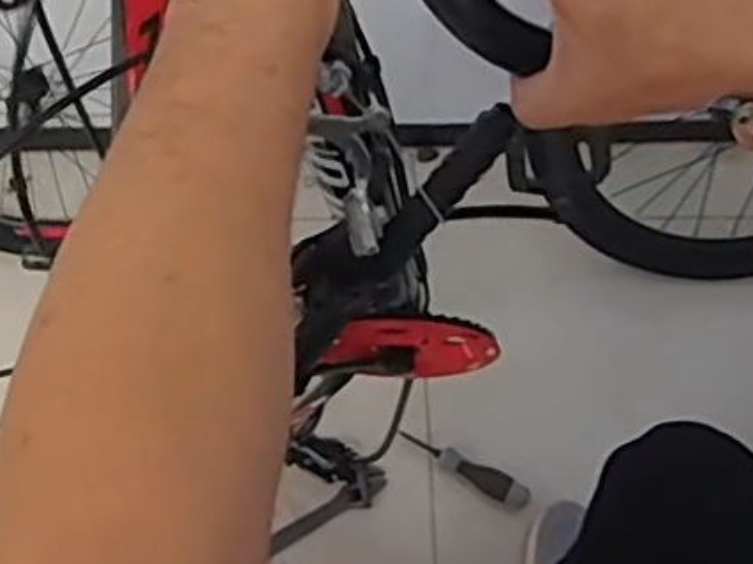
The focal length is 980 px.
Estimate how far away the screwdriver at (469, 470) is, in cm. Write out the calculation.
Opposite edges: (401, 430), (529, 503)
Real size across the view ≈ 17.8 cm
Size in pixels = √((529 - 401)² + (503 - 430)²) = 147 px
Distance from the camera = focal length · real size / size in pixels = 980 · 17.8 / 147 = 118.7 cm
